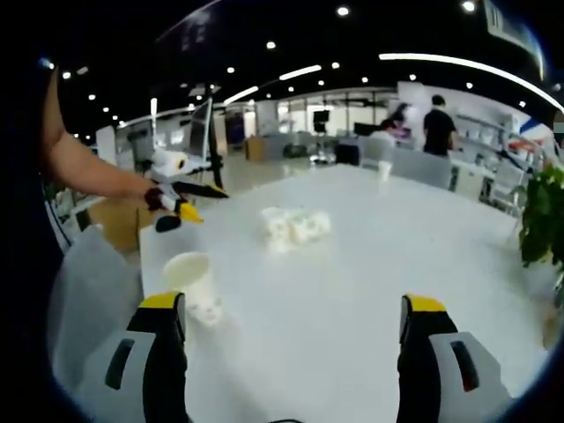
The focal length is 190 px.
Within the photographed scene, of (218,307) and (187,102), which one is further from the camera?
(187,102)

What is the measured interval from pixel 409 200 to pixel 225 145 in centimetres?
629.2

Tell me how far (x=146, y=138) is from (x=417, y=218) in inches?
278.06

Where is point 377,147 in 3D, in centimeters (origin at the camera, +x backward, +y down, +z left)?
(-208.2, -84.7, -108.8)

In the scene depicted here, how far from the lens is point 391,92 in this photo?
13.228 feet

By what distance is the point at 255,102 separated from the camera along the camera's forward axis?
5.309 m

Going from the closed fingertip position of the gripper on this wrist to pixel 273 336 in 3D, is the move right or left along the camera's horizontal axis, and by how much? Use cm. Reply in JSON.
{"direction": "left", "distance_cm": 3.6}

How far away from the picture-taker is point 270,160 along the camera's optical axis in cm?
552.7

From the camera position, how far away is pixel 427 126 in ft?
5.620

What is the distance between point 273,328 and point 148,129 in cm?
700.1

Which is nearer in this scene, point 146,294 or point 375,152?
point 146,294

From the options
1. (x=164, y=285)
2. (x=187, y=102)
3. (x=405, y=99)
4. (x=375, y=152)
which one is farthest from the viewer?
(x=187, y=102)

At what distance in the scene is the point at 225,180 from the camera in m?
4.166

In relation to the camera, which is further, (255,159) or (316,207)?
(255,159)

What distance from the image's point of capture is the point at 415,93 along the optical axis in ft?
10.381

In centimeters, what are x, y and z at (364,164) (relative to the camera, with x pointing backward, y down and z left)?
(-230.9, -67.2, -97.5)

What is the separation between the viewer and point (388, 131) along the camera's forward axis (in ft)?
6.783

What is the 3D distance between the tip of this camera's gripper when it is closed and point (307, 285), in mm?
191

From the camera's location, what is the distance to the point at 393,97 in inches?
160.69

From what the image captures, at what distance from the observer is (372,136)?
6.956 ft

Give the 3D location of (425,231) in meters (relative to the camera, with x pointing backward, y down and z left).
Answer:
(-0.425, 0.047, -0.374)

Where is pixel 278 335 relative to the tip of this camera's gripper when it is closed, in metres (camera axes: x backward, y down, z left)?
(-0.092, 0.112, 0.029)

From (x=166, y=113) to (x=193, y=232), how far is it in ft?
21.901

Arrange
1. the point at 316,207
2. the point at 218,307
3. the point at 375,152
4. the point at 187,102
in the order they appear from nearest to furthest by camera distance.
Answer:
the point at 218,307 → the point at 316,207 → the point at 375,152 → the point at 187,102

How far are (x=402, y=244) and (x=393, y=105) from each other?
2980 mm

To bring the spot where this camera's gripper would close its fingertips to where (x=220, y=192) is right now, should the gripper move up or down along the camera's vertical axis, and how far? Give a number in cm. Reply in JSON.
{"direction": "up", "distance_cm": 11.0}

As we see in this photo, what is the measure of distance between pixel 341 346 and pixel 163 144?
690.9 cm
